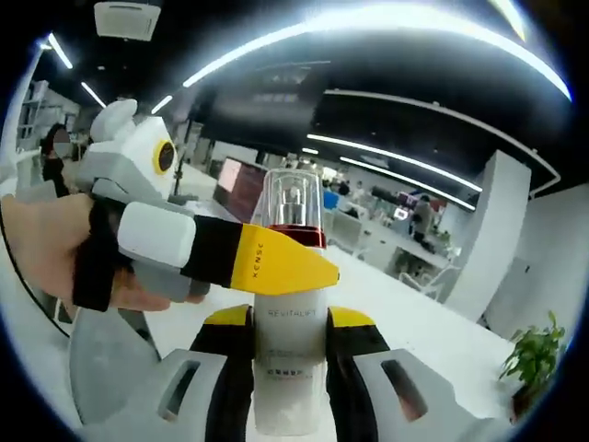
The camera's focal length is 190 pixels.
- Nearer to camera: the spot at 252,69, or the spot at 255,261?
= spot at 255,261
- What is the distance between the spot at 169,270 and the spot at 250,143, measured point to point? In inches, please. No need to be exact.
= 25
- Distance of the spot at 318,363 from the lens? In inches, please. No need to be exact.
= 3
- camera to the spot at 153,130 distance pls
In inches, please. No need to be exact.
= 4
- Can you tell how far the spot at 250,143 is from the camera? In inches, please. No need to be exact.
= 25
